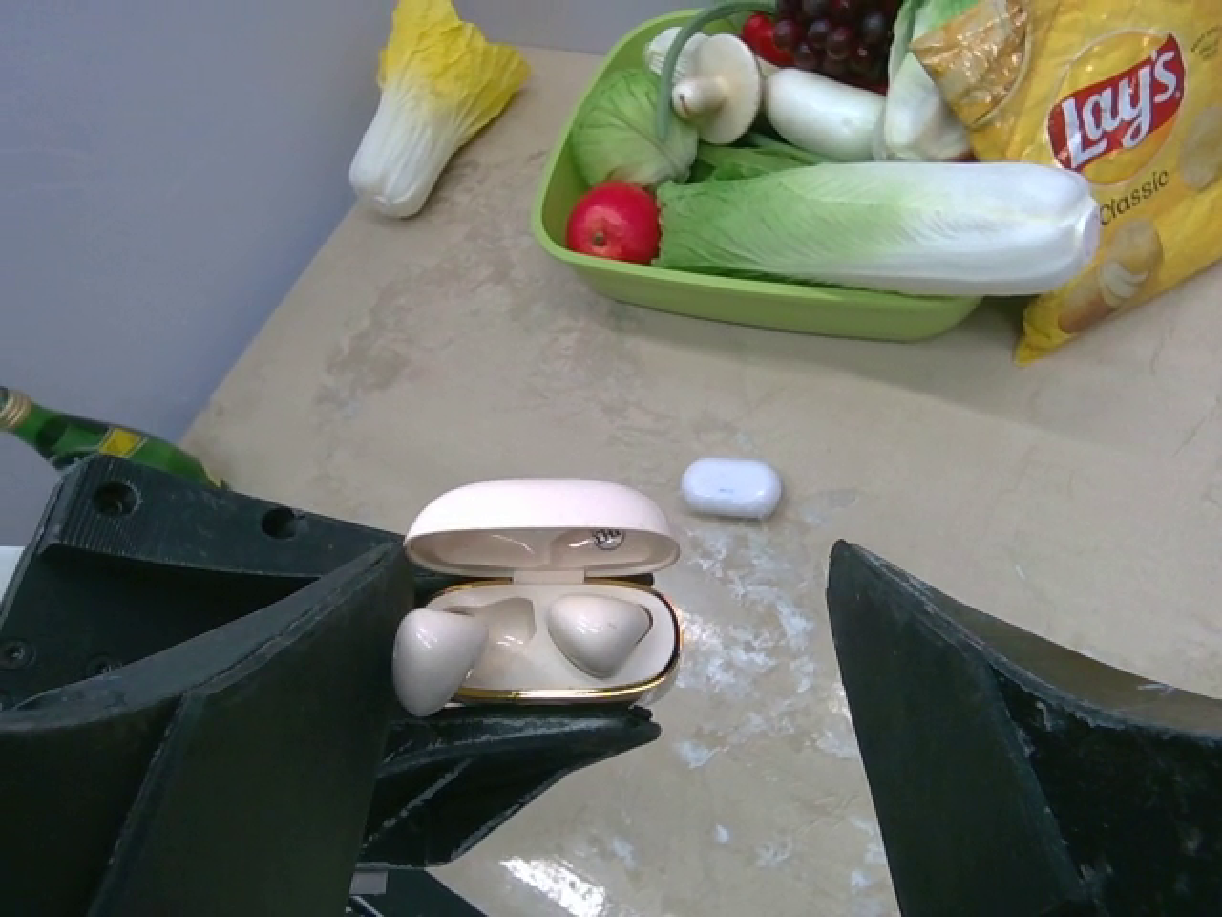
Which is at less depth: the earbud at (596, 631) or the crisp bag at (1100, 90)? The earbud.
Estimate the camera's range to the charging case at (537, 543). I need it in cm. 14.2 centimetres.
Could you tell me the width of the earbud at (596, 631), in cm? 1.7 centimetres.
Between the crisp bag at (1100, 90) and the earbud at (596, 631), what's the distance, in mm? 464 millimetres.
